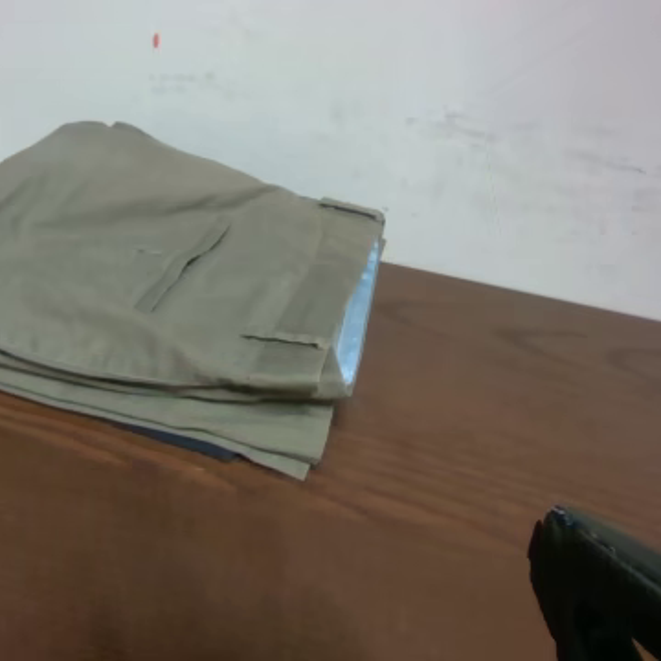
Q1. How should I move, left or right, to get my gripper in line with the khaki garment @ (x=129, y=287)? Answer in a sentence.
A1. Compared with the jaws, the khaki garment @ (x=129, y=287) is off to the left.

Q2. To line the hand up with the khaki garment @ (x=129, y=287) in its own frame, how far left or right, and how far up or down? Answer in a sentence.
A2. In the tool frame, pointing the fingers straight at the khaki garment @ (x=129, y=287) calls for a shift of 0.077m to the left and 0.066m down.

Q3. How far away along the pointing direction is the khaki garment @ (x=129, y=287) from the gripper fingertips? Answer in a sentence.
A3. In the gripper's forward direction, the gap from the tips to the khaki garment @ (x=129, y=287) measures 0.273m.

